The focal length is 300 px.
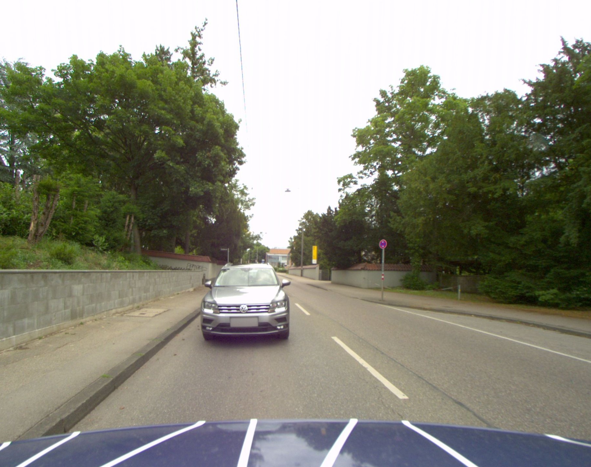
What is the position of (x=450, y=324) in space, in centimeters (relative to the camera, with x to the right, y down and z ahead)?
(468, 286, 961)

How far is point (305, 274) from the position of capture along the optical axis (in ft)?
166

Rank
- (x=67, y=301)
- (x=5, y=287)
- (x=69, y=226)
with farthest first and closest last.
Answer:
(x=69, y=226)
(x=67, y=301)
(x=5, y=287)

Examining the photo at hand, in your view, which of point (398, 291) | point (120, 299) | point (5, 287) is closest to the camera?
point (5, 287)

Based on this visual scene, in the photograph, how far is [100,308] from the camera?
668 centimetres

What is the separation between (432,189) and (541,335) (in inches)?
285

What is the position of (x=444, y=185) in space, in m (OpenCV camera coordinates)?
(6.37, -1.99, 14.46)

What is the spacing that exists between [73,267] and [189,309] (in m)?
3.92

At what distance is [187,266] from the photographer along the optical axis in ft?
75.1

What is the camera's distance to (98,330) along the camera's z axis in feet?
19.4

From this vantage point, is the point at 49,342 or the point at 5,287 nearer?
the point at 5,287

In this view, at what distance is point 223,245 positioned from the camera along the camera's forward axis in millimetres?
26717

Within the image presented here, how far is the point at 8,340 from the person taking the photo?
12.8ft

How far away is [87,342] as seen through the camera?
16.6ft

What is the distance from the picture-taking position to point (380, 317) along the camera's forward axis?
33.8 ft

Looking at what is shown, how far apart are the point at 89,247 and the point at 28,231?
4.10m

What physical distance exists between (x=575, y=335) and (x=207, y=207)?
16609 mm

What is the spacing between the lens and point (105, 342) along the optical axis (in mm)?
5224

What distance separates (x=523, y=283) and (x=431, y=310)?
4585 mm

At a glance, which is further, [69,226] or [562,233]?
[562,233]

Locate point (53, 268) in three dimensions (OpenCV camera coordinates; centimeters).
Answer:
(-645, 91, 698)

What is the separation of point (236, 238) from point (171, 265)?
722 centimetres

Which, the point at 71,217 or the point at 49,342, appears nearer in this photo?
the point at 49,342
